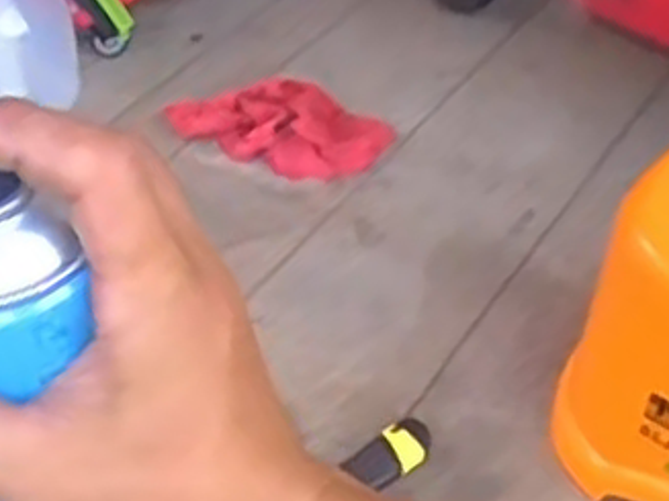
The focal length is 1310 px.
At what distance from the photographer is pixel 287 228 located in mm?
1241

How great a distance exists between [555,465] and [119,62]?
0.724 meters

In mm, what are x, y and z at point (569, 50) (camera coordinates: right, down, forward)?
(269, -228, 1541)

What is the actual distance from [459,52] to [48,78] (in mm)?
480

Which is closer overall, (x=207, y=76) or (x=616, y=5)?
(x=616, y=5)

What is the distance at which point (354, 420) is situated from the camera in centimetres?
106.2

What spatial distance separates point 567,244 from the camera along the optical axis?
47.29 inches

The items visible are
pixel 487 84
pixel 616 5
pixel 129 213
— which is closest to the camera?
pixel 129 213

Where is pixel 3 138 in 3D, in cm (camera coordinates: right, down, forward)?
(-7.7, -2.6, 30.8)

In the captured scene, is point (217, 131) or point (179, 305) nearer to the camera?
point (179, 305)

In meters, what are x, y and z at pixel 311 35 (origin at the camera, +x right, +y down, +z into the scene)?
(-0.027, -0.247, 1.547)

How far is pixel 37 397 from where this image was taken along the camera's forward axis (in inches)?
13.12

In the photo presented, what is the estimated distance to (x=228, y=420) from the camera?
0.333 metres

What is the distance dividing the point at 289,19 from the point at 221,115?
28.5cm

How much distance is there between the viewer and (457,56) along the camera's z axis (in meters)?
1.488

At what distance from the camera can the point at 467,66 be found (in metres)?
1.460

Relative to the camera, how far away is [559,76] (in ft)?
4.904

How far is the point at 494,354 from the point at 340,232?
0.634 feet

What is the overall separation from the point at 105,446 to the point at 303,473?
0.056 meters

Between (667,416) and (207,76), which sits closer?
(667,416)

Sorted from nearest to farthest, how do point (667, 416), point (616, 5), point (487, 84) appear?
point (667, 416) → point (616, 5) → point (487, 84)

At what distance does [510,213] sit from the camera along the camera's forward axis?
128.6 cm

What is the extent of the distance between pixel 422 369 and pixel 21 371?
30.97 inches
